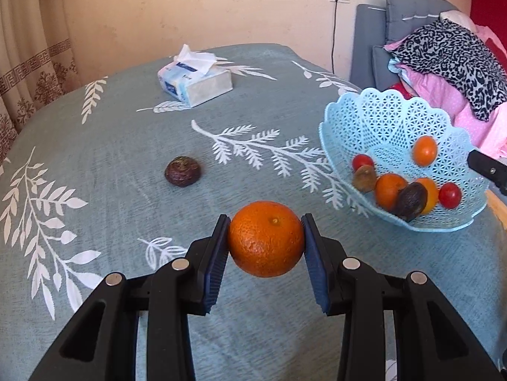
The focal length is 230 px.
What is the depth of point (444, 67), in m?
0.90
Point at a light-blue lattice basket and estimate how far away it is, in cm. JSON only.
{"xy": [391, 123], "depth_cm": 28.9}
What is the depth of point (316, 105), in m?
0.36
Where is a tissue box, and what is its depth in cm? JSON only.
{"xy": [195, 85], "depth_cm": 34.5}
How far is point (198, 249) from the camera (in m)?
0.09
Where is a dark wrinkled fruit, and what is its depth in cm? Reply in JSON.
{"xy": [183, 171], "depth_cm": 23.6}
